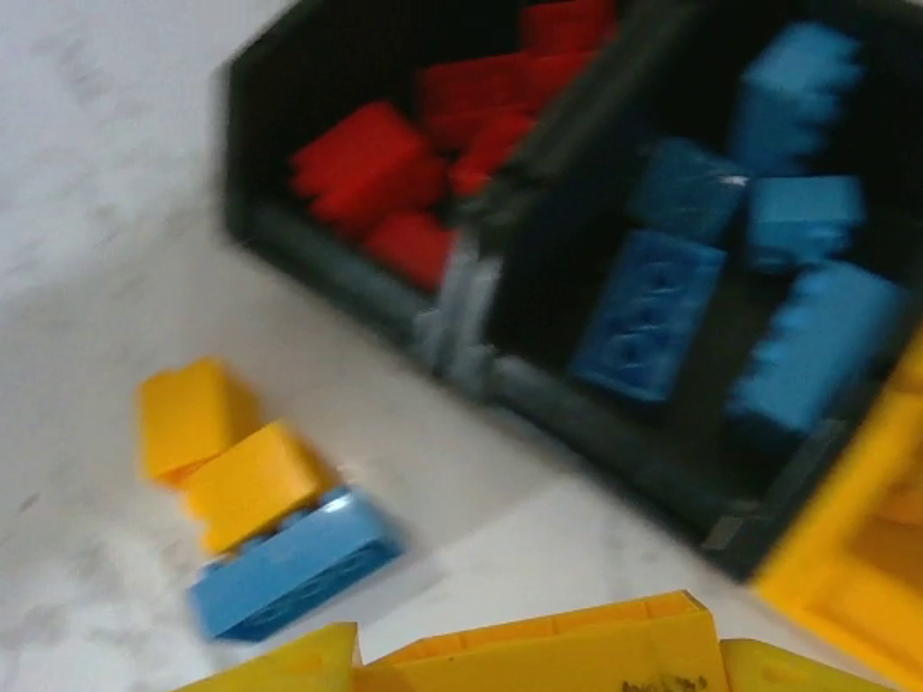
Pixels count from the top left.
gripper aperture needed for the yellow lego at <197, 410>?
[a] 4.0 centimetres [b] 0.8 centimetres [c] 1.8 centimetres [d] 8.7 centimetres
a
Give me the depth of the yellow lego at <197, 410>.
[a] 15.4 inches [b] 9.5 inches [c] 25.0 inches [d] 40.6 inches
b
